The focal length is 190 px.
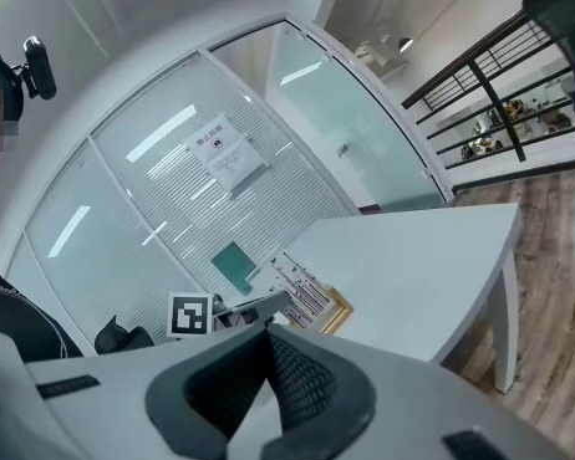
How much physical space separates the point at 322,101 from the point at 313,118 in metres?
0.32

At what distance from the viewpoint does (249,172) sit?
1157 mm

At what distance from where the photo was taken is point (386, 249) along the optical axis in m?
0.41

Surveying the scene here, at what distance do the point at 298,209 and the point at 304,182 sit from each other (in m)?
0.19

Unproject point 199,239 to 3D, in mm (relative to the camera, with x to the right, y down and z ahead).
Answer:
(-548, 58, 1096)

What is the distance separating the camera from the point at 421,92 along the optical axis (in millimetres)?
1300

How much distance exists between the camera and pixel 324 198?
4.132 feet

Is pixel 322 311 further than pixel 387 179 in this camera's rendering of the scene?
No

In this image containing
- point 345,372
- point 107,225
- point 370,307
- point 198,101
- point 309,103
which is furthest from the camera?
point 309,103

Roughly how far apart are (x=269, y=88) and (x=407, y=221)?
2.78 m

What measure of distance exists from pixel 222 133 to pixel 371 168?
5.505ft

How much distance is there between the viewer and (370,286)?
34.6 centimetres

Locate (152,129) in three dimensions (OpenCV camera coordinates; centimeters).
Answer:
(-92.6, -71.0, 102.9)

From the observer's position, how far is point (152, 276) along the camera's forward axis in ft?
3.36

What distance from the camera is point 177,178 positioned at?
1068mm

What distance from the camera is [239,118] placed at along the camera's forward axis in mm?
1150

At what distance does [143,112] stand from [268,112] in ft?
3.02

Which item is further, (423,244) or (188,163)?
(188,163)

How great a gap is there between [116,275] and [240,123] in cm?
135.5

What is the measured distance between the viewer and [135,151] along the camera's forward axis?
3.295 ft

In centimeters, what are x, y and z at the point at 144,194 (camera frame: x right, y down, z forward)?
(-92.7, -23.9, 102.2)

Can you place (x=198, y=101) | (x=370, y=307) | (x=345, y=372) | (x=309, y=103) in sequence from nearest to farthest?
(x=345, y=372), (x=370, y=307), (x=198, y=101), (x=309, y=103)

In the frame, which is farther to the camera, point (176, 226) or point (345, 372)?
point (176, 226)
